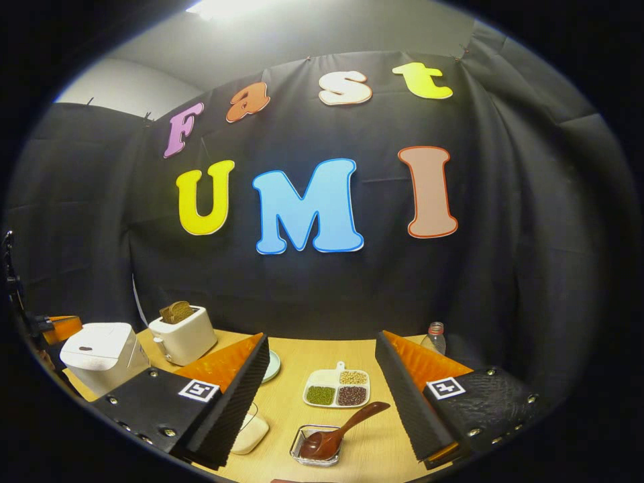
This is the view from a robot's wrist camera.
- What's the depth of the toaster at [183, 339] in this frame? Round it.
- 49 cm
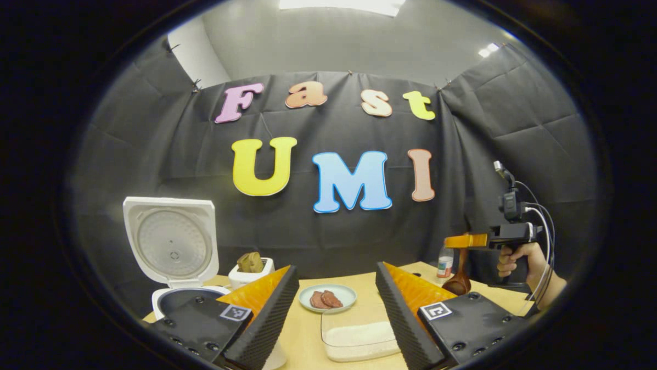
- What's the depth of the spot at pixel [253, 188] in this frame? Round it.
- 81 cm
